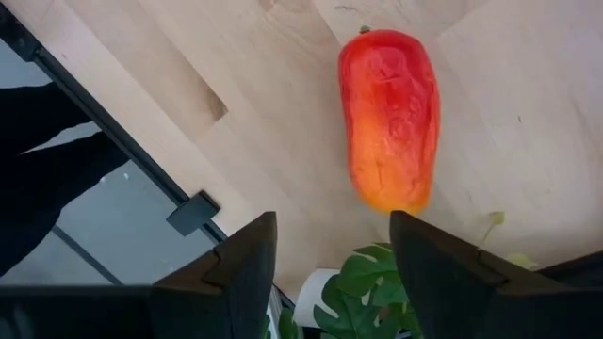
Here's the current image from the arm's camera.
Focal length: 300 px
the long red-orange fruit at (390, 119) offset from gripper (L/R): right by 3.6 cm
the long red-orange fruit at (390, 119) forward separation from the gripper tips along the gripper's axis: 6.4 cm
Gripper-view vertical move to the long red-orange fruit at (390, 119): up
